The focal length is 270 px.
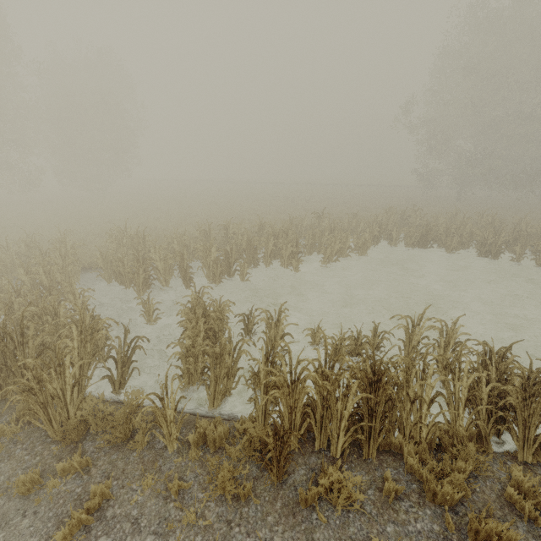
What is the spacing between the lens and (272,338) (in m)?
7.10

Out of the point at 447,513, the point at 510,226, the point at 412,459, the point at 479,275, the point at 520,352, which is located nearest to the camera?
the point at 447,513

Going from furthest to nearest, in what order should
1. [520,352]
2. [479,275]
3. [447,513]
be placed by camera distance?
1. [479,275]
2. [520,352]
3. [447,513]

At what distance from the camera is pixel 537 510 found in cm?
382

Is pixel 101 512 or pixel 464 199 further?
pixel 464 199

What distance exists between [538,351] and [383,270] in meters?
6.80

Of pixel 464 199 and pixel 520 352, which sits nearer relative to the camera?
pixel 520 352

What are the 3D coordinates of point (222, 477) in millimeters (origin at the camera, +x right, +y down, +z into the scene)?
(-672, 2909, 3807)

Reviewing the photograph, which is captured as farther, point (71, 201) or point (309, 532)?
point (71, 201)

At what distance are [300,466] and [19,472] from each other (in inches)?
175

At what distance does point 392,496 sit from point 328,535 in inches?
40.9

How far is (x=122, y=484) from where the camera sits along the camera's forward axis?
4094 millimetres

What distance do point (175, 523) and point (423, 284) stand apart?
41.5 ft

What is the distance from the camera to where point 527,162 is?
27016 mm

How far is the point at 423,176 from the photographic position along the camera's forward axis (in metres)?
31.4

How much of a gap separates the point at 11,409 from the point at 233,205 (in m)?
21.8

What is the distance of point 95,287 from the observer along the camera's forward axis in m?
11.0

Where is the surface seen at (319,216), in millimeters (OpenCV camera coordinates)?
(3055, -3373, 17000)

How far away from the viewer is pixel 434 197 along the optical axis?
107ft

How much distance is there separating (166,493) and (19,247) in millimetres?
13490

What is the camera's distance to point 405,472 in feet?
14.0

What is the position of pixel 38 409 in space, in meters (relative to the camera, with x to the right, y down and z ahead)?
(-3.86, 2.31, 4.50)

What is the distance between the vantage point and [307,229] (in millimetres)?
17391
